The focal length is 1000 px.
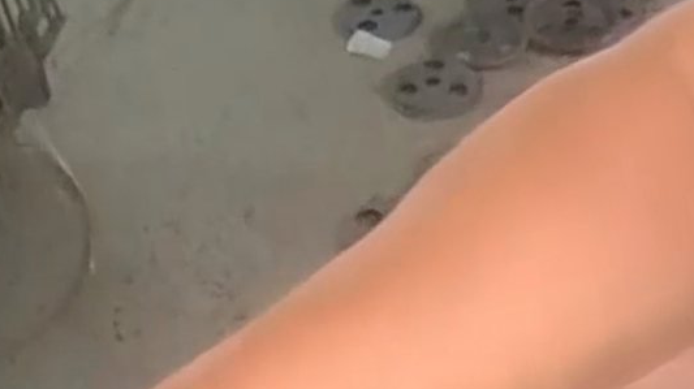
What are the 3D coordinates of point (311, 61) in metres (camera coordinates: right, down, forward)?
(-0.046, -0.175, 1.305)

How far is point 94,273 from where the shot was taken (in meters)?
1.043

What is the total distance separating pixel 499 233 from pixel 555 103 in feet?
0.175

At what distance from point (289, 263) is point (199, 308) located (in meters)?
0.109

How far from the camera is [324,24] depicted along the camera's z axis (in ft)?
4.521

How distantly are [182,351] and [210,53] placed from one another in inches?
16.51

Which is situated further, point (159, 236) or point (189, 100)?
point (189, 100)

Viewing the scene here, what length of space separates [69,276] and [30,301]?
48mm

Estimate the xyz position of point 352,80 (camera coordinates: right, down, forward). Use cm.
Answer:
(0.7, -14.7, 127.3)

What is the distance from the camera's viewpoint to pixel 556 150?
1.077ft

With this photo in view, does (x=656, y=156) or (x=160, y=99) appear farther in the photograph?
(x=160, y=99)

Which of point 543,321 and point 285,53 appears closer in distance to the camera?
point 543,321

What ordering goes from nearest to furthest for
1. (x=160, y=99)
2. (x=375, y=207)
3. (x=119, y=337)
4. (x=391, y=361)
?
(x=391, y=361) < (x=119, y=337) < (x=375, y=207) < (x=160, y=99)

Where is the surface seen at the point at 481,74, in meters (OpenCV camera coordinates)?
(0.171, -0.153, 1.270)

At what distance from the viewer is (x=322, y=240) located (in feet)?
3.622

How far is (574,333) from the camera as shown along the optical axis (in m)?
0.317

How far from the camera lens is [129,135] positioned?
1181mm

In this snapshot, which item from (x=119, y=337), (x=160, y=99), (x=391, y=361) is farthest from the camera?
(x=160, y=99)

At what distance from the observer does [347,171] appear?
115.2 centimetres

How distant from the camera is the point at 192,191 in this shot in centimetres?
112.6

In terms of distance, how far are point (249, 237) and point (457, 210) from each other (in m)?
0.781

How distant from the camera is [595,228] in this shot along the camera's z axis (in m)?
0.314

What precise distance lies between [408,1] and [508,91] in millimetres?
247
